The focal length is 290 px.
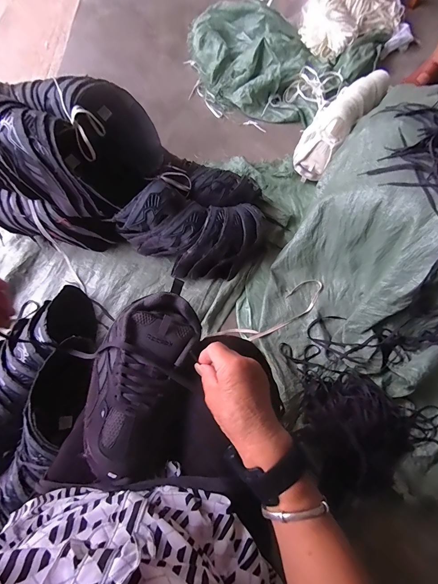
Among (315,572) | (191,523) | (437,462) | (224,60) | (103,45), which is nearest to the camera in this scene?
(315,572)

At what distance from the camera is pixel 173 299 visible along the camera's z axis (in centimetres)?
41.9

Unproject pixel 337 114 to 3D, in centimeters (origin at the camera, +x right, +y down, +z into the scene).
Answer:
(36.8, -54.5, 92.1)

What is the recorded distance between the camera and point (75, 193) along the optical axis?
0.71 metres

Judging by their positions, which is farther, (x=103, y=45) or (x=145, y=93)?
(x=103, y=45)

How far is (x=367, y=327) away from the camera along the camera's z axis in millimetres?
774

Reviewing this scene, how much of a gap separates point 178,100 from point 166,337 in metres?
1.22

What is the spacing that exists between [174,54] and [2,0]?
111.3 cm

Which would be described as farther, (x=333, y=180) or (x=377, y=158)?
(x=333, y=180)

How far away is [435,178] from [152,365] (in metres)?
0.70

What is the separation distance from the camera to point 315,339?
0.81 metres

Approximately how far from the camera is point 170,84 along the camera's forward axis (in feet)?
4.14

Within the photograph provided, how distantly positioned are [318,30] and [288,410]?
151.6 centimetres

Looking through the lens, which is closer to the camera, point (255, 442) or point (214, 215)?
point (255, 442)

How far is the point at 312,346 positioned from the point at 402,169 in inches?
18.97

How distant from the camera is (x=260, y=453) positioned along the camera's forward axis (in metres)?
0.27

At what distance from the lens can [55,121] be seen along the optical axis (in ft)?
2.18

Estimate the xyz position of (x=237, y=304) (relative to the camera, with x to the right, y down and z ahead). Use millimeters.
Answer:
(56, 40, 860)

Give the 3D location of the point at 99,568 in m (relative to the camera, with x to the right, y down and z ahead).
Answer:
(-0.087, 0.202, 0.198)

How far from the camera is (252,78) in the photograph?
3.709 ft

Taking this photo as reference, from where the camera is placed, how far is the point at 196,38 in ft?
4.44

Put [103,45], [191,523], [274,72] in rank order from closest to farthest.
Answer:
[191,523] < [274,72] < [103,45]

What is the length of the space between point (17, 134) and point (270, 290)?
0.71 meters
